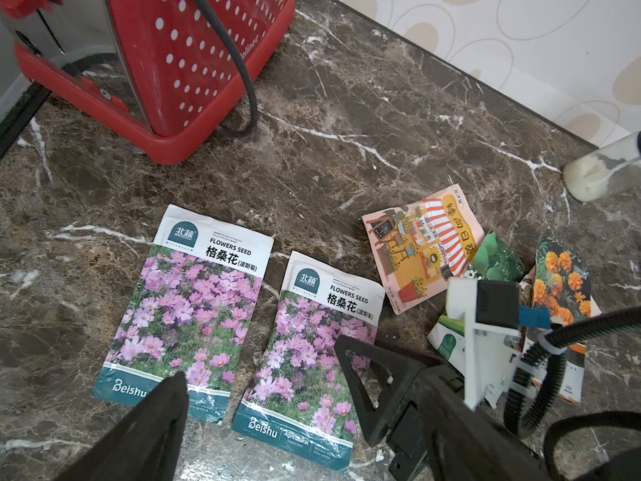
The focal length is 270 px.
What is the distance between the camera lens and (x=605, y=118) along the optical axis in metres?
0.51

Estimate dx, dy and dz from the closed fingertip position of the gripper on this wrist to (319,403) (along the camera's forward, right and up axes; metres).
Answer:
(0.169, 0.006, -0.099)

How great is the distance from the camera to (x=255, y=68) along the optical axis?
1.017 feet

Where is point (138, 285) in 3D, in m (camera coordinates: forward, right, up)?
(0.236, -0.169, -0.039)

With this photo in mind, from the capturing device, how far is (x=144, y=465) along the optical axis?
7.1 centimetres

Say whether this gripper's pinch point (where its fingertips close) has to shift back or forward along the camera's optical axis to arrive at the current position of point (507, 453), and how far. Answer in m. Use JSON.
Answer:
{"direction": "back", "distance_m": 0.030}

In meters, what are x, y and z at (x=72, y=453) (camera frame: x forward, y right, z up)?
(0.203, -0.203, -0.163)

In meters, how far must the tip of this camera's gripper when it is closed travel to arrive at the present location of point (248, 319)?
0.18

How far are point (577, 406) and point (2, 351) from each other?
24.37 inches

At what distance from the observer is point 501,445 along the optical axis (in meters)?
0.07

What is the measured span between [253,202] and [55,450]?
262 millimetres

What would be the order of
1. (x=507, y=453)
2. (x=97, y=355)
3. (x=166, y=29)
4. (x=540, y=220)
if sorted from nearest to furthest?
1. (x=507, y=453)
2. (x=166, y=29)
3. (x=97, y=355)
4. (x=540, y=220)

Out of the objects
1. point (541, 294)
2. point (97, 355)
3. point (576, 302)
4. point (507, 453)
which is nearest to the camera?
point (507, 453)

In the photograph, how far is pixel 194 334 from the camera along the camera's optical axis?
24.2 cm

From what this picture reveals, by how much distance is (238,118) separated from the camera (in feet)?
1.03

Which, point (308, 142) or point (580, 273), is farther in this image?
point (580, 273)

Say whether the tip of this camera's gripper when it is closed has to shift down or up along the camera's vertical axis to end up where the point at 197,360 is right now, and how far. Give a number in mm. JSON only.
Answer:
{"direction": "down", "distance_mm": 53}

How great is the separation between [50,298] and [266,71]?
12.92 inches

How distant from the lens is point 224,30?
6.93 inches

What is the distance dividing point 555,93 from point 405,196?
364mm

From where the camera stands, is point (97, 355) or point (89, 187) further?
point (89, 187)

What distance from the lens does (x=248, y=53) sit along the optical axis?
287mm

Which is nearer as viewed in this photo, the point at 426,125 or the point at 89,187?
the point at 89,187

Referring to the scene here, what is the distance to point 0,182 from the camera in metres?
0.23

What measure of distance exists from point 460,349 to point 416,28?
456 mm

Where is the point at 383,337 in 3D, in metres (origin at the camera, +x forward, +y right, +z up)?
(0.309, 0.069, -0.102)

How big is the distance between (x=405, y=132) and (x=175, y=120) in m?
0.29
